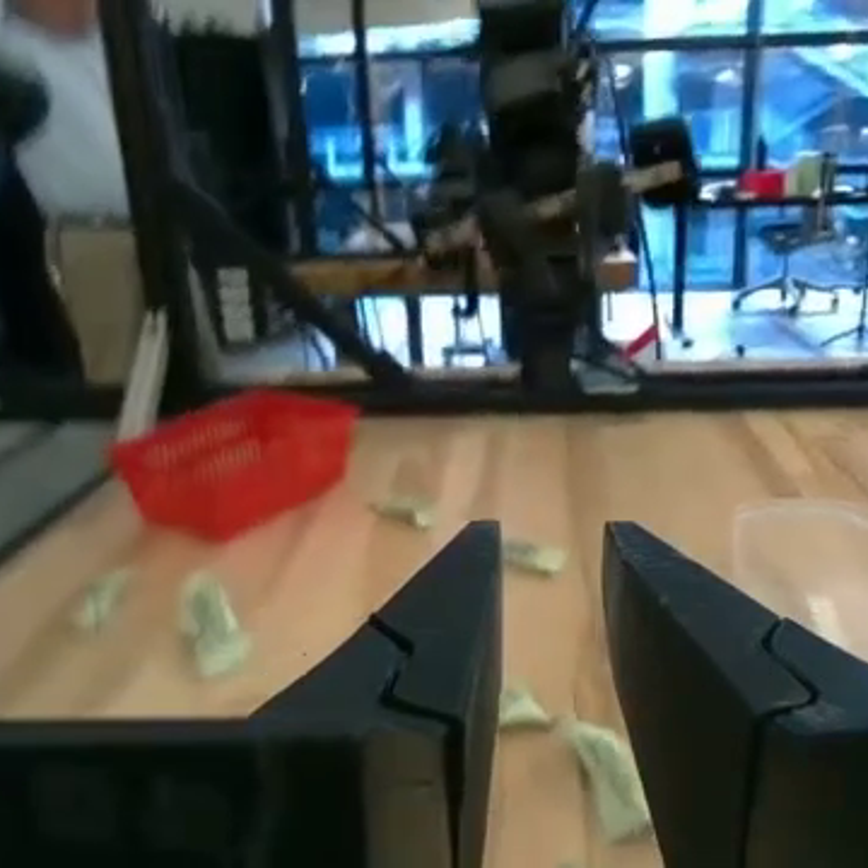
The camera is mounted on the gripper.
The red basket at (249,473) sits 44.6 cm from the gripper's fingertips.
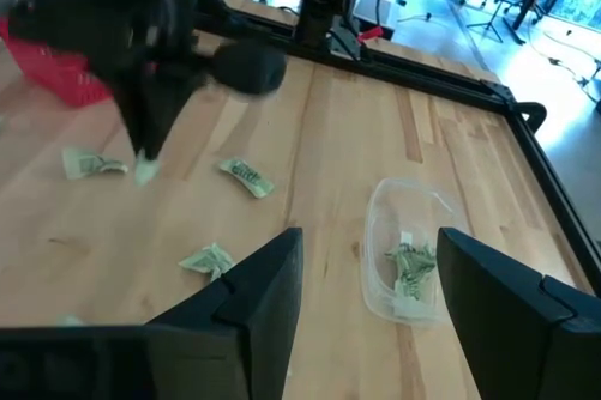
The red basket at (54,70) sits 41.6 cm from the gripper's fingertips.
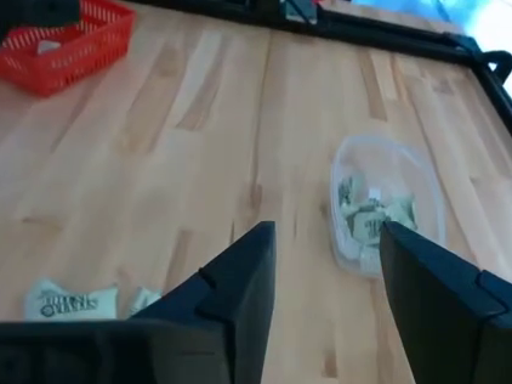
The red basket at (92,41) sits 43.6 cm from the gripper's fingertips.
